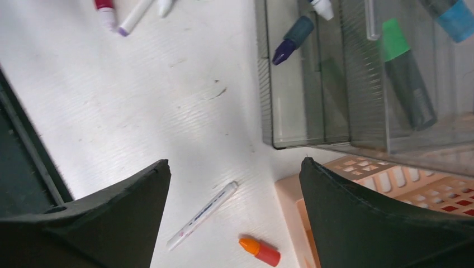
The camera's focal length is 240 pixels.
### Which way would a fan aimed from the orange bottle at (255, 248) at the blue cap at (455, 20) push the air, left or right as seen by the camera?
Right

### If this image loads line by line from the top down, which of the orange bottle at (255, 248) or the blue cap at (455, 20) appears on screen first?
The blue cap

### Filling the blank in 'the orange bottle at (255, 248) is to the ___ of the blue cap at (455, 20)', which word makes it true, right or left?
Left

